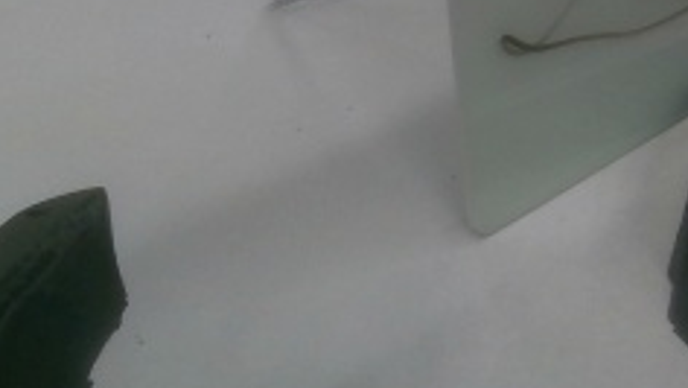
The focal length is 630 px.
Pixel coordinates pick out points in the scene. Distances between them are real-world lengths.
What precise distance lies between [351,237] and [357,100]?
0.063 metres

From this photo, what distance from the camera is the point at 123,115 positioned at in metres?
0.216

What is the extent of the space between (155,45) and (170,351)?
5.28 inches

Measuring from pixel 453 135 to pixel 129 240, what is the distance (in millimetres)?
111

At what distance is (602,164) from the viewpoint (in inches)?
8.20

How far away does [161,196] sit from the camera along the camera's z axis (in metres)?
0.191

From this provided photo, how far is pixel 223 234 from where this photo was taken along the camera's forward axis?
0.598ft

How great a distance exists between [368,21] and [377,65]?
31 mm

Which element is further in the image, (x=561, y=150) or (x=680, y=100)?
(x=680, y=100)

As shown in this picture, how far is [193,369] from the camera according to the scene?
0.154 m

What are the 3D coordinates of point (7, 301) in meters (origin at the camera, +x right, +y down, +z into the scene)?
(-0.035, 0.011, 0.065)

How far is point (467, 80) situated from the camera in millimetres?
162

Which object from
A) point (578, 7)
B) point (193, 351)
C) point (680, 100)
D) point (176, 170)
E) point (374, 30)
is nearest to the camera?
point (193, 351)

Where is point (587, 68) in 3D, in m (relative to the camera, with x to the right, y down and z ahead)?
(0.072, -0.038, 0.188)

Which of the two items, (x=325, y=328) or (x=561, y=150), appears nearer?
(x=325, y=328)

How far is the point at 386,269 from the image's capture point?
17.7 cm

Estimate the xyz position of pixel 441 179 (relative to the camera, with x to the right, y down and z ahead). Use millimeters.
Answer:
(31, -5, 202)

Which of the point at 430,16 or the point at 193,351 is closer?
the point at 193,351

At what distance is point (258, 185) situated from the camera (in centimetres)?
19.6

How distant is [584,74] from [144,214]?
0.451ft

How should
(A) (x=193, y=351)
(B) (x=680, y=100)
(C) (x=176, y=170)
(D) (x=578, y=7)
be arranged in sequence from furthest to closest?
(B) (x=680, y=100) → (C) (x=176, y=170) → (D) (x=578, y=7) → (A) (x=193, y=351)

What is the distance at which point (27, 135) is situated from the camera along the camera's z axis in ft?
0.679

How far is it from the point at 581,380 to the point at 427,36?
0.492 ft
